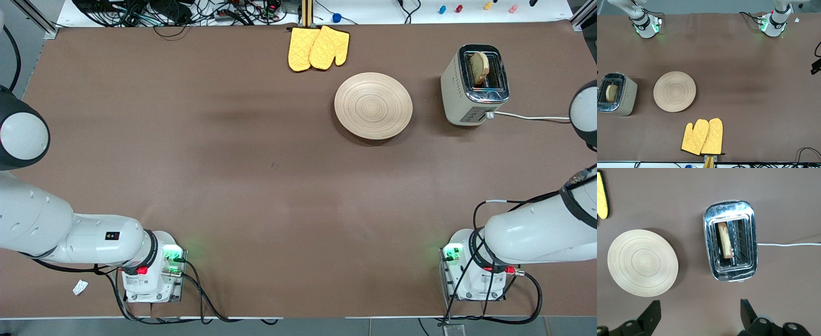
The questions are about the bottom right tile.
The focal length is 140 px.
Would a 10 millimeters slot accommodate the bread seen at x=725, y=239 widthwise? no
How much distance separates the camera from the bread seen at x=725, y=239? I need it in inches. That's 14.4 inches.
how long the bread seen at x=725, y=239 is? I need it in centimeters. About 10.3 centimeters.
